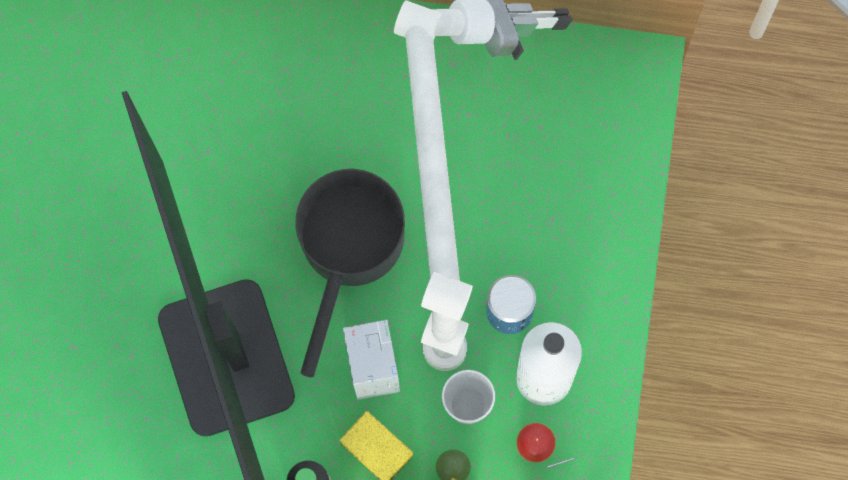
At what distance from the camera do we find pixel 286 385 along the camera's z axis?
10.733ft

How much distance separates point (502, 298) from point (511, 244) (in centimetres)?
15.6

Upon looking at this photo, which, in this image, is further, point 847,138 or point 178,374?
point 847,138

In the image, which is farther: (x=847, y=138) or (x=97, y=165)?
(x=847, y=138)

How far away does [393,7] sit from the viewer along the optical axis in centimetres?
341.9

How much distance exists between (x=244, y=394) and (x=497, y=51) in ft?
2.176

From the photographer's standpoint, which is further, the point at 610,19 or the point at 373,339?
the point at 610,19

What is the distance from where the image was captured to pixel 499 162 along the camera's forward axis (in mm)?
3358

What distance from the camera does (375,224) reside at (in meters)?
3.334

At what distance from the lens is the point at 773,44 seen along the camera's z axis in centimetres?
414.8

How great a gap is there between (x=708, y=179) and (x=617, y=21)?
2.586 ft

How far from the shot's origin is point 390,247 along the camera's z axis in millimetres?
3325

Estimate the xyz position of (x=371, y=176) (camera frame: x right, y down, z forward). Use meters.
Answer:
(-0.082, -0.099, 3.268)

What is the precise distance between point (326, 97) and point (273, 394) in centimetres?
49.2

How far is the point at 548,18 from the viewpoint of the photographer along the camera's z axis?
127.57 inches

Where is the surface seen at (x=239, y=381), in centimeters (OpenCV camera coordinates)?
(-28.8, 22.1, 327.4)

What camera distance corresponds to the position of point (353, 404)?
10.741 feet
